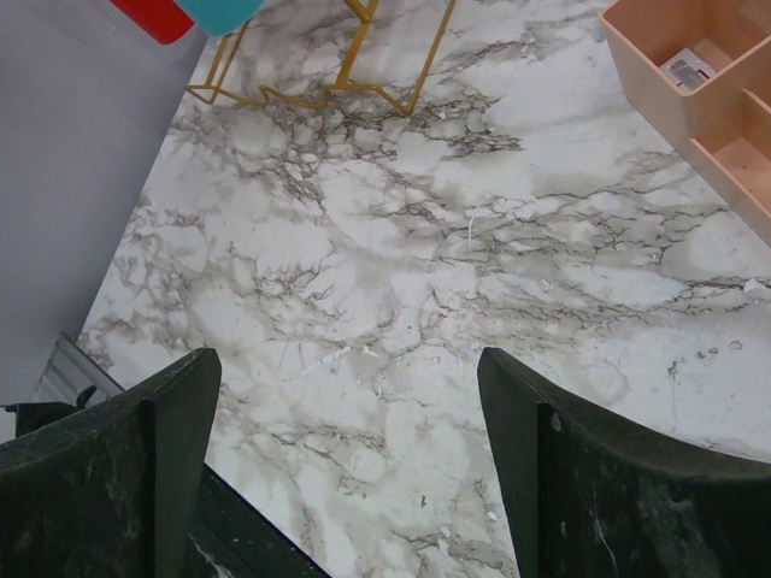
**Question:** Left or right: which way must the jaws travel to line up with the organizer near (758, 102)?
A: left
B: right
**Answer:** B

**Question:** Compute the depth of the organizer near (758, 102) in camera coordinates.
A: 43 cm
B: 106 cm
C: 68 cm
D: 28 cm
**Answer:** D

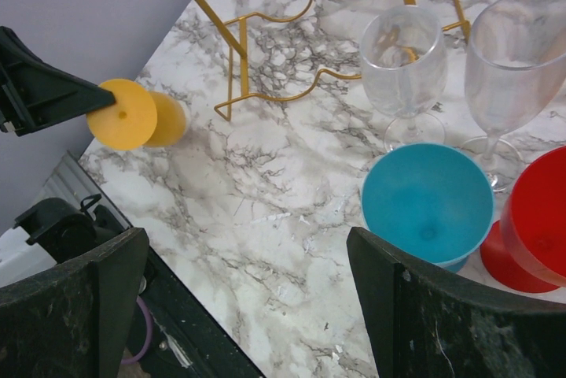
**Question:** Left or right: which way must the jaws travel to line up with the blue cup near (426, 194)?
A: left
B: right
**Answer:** B

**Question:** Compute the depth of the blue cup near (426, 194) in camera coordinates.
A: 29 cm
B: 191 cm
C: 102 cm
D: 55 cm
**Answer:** A

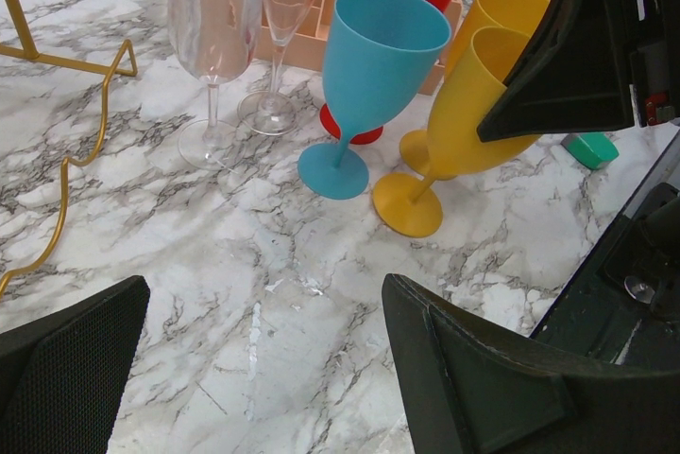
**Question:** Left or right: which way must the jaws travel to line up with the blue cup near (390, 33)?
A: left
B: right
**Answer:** B

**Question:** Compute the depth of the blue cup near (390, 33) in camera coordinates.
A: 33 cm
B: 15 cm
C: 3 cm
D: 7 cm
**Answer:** A

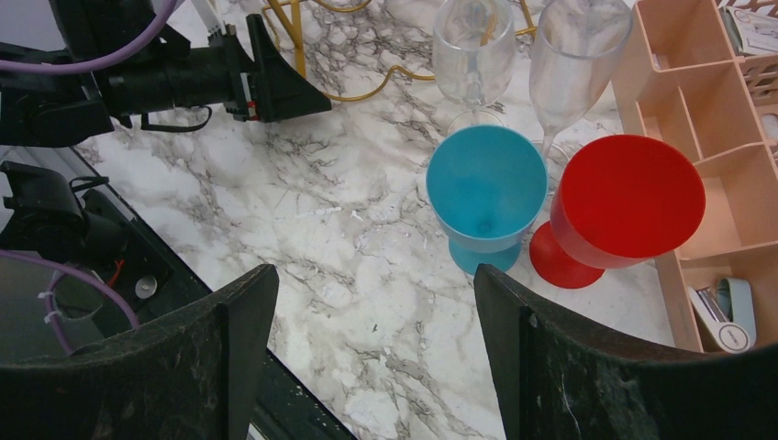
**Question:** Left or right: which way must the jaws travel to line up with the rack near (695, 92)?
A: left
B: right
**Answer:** B

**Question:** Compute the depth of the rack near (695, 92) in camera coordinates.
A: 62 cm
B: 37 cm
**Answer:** B

